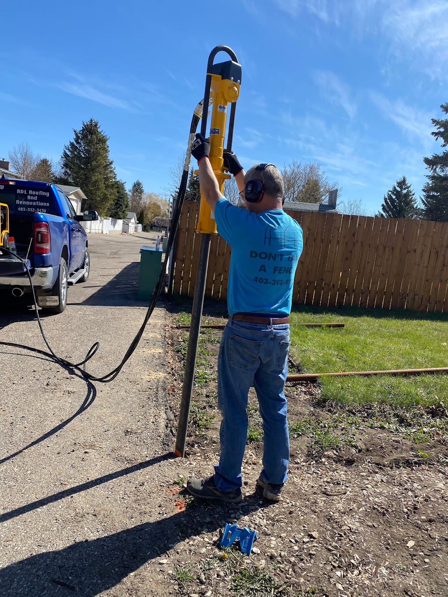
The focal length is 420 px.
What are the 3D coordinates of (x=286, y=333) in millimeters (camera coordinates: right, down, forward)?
(381, 211, 2572)

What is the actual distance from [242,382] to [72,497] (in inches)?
49.8

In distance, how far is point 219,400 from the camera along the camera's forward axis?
2.62 metres

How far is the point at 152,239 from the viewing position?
45.2 metres

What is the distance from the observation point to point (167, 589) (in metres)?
2.01

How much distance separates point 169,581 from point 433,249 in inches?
402

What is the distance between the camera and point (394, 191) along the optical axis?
154 ft

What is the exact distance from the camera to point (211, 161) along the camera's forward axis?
2867 millimetres

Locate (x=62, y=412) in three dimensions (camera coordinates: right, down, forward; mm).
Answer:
(-1405, 988, 3654)

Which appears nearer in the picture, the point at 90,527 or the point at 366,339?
the point at 90,527

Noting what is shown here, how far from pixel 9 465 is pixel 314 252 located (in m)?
8.10

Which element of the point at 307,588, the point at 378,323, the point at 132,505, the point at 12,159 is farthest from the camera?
the point at 12,159

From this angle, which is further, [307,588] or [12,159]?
[12,159]

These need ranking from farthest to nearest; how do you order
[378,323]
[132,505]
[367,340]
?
[378,323] → [367,340] → [132,505]

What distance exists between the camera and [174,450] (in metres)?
3.24

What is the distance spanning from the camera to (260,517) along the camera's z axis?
2594 mm

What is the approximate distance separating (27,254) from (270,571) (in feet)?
17.9

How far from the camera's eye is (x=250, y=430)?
145 inches

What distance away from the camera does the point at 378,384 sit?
484 centimetres

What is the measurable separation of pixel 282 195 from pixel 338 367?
342 centimetres

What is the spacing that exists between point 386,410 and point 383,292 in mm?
6525

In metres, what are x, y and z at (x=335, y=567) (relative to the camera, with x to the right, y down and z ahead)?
(0.60, 1.44, 2.26)

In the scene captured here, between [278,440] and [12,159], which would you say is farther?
[12,159]
